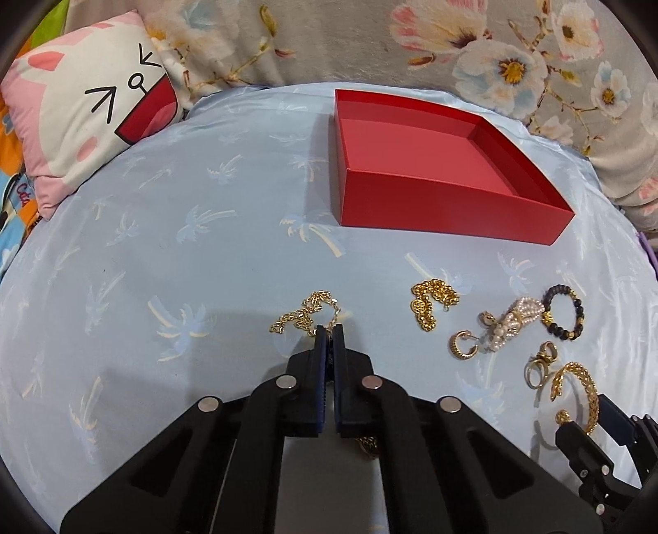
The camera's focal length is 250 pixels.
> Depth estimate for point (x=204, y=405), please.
2.5in
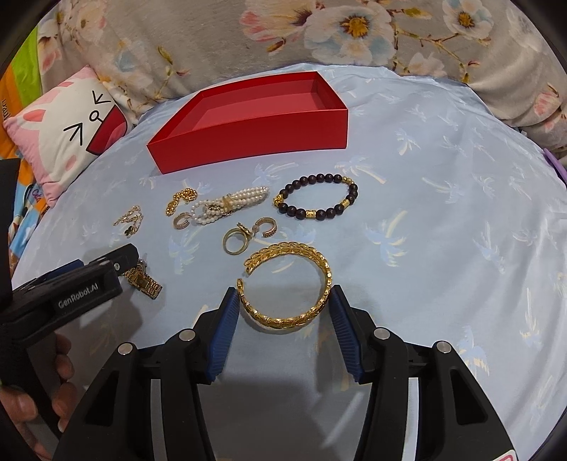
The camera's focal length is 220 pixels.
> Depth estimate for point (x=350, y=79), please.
13.7in
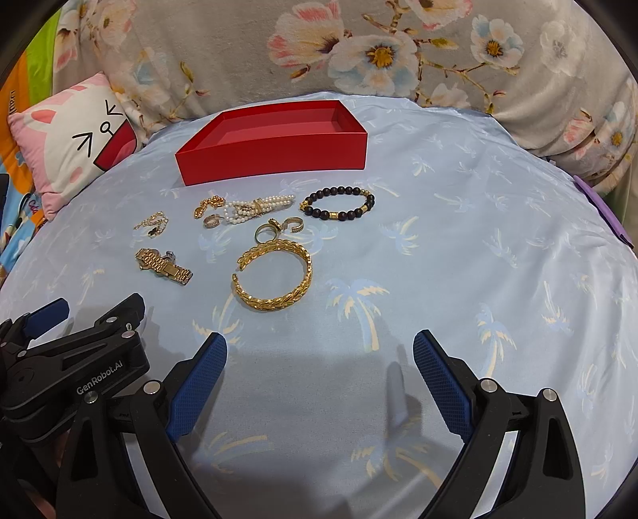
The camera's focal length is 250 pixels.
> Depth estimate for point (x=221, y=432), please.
3.9in
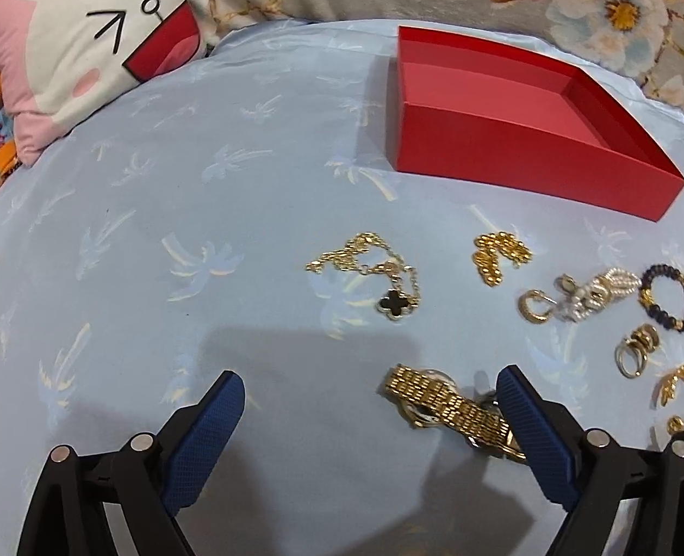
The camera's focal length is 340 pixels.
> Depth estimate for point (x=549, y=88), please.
12.5in
